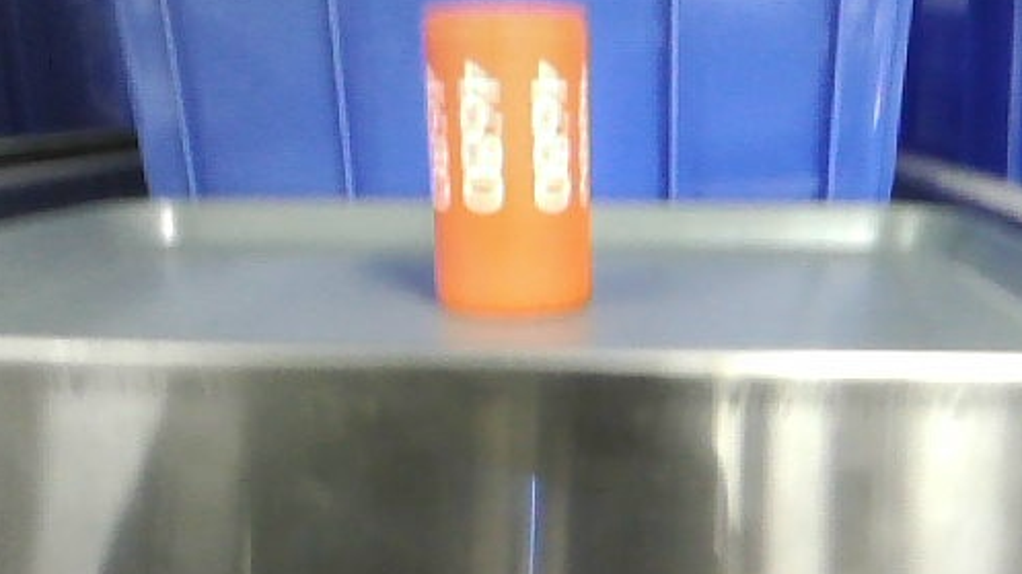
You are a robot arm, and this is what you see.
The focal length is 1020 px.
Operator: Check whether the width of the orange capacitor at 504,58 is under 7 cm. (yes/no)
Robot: yes
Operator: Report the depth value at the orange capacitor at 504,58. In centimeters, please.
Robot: It's about 26.5 cm away.
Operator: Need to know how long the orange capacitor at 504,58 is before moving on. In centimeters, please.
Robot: It's 8.2 cm long.
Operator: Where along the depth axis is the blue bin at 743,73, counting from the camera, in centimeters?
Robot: 42.2 cm or so.
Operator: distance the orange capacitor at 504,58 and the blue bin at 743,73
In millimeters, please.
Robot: My estimate is 184 mm.
